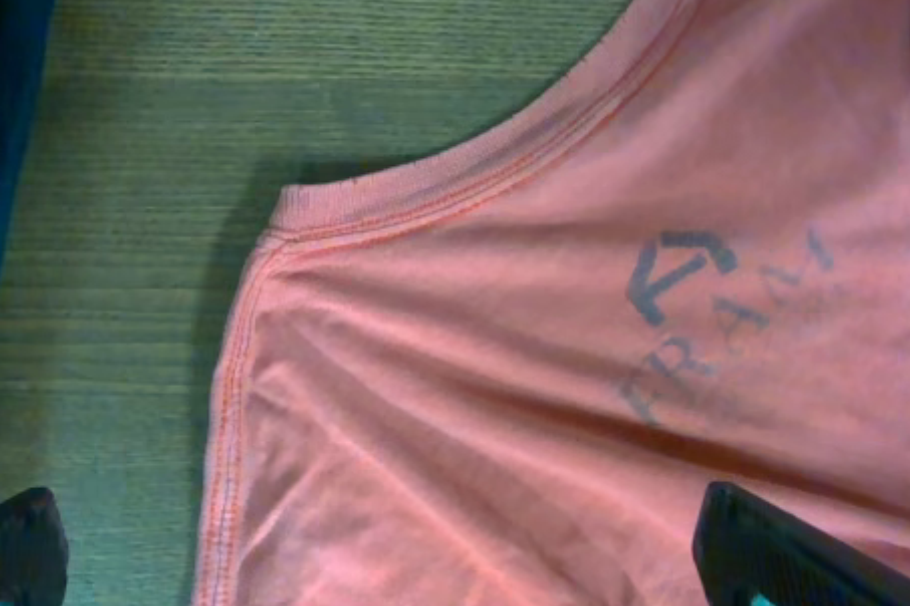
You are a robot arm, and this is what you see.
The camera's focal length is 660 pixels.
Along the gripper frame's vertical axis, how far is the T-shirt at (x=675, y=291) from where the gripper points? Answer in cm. Down: 3.1 cm
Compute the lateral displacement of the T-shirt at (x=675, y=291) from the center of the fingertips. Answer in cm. Right: 10.5 cm
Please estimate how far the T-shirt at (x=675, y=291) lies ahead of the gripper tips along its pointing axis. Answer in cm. 13.9 cm
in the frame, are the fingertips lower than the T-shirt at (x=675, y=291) Yes
